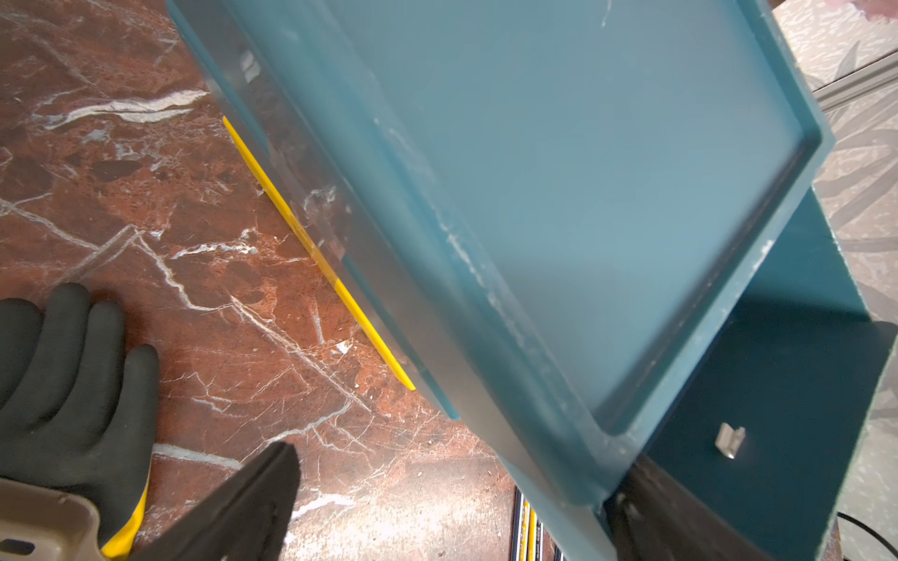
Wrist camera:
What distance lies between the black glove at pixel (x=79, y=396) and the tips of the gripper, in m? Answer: about 0.243 m
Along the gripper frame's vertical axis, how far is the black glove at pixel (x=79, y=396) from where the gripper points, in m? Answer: down by 0.057 m
